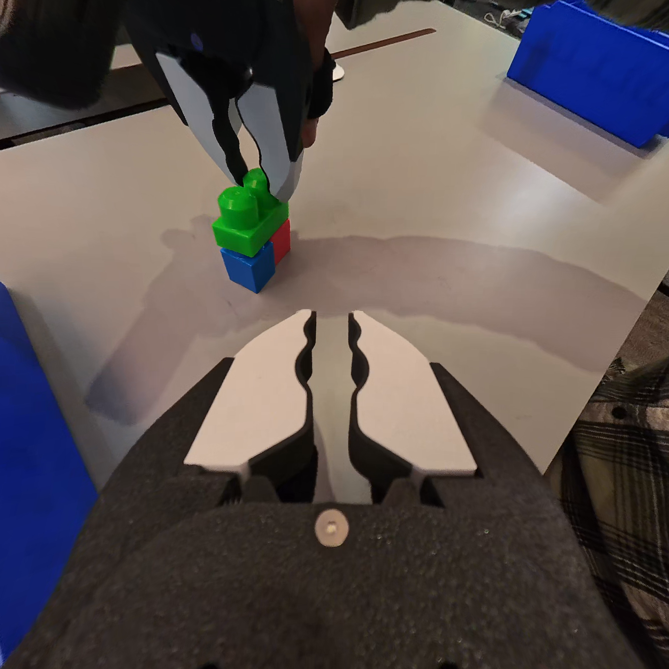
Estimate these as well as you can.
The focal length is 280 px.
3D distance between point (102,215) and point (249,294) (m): 0.173
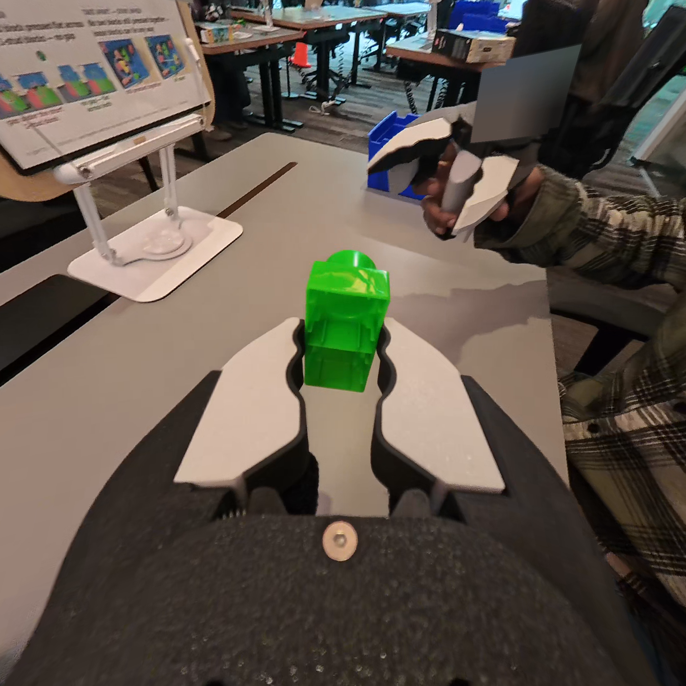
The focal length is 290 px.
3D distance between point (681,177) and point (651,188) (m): 0.258
